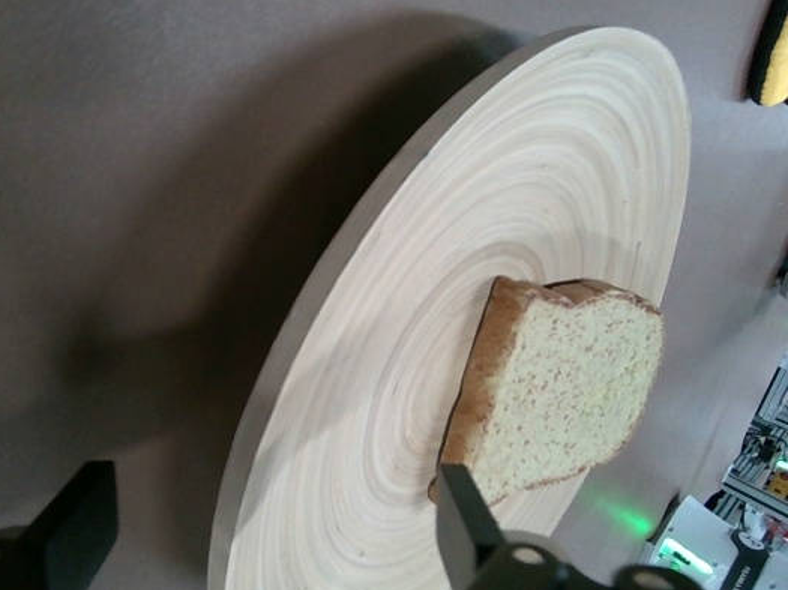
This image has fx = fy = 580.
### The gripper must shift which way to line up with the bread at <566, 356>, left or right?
right

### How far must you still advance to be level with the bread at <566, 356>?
0.121 meters

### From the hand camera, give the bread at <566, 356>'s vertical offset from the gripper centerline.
up by 0.015 meters

